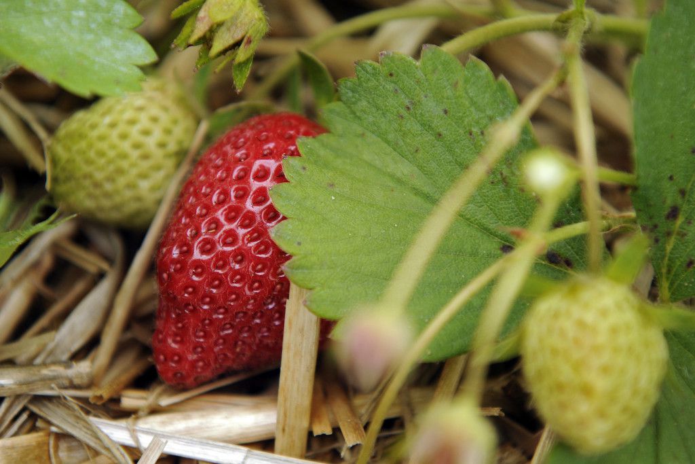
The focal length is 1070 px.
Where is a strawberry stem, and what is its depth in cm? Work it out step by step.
Pixel: (584, 136)
Edge pixels: (577, 10), (598, 271)
Size in pixels = sqrt((598 - 577)**2 + (271 - 10)**2) = 262 px
True size ~ 3.2 cm
Distance = focal length * true size / size in pixels = 1070 * 3.2 / 262 = 13.1 cm
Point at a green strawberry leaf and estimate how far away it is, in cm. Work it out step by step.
Pixel: (402, 189)
Edge pixels: (339, 317), (469, 61)
Size in pixels = sqrt((469 - 339)**2 + (317 - 61)**2) = 287 px
True size ~ 4.3 cm
Distance = focal length * true size / size in pixels = 1070 * 4.3 / 287 = 16.0 cm
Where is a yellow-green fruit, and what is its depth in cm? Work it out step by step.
Pixel: (594, 363)
Edge pixels: (581, 276), (606, 450)
Size in pixels = sqrt((606 - 581)**2 + (450 - 276)**2) = 176 px
True size ~ 2.0 cm
Distance = focal length * true size / size in pixels = 1070 * 2.0 / 176 = 12.2 cm
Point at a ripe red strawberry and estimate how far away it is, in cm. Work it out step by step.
Pixel: (227, 257)
Edge pixels: (196, 384), (260, 115)
Size in pixels = sqrt((260 - 196)**2 + (384 - 115)**2) = 277 px
True size ~ 4.3 cm
Distance = focal length * true size / size in pixels = 1070 * 4.3 / 277 = 16.6 cm
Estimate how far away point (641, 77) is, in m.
0.157
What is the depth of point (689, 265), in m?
0.154
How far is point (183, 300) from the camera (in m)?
0.166
